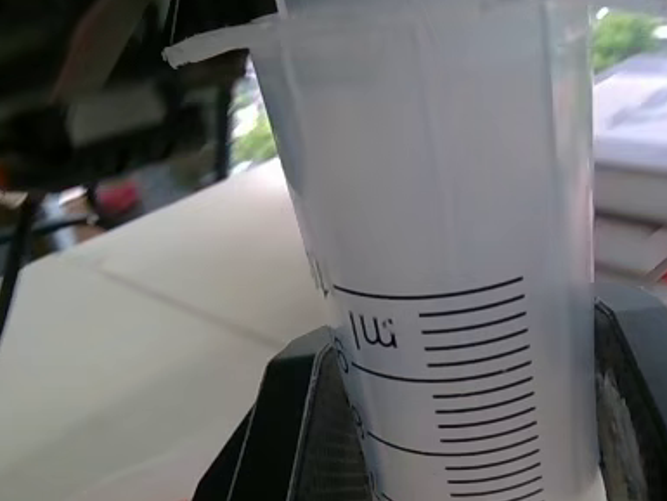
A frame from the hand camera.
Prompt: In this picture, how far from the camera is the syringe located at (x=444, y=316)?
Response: 75 mm

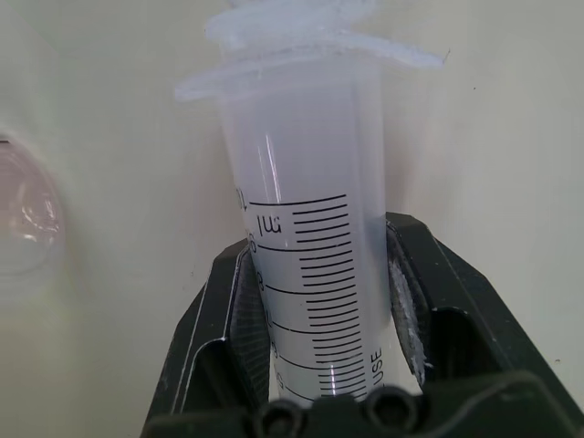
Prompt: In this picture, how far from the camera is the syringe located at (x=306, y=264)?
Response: 77 mm

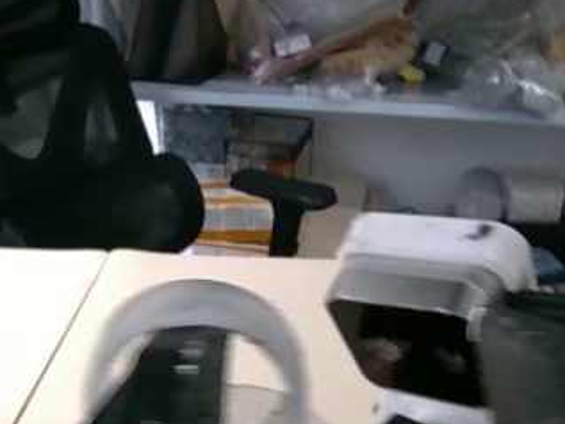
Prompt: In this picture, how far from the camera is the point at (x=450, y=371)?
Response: 172 mm

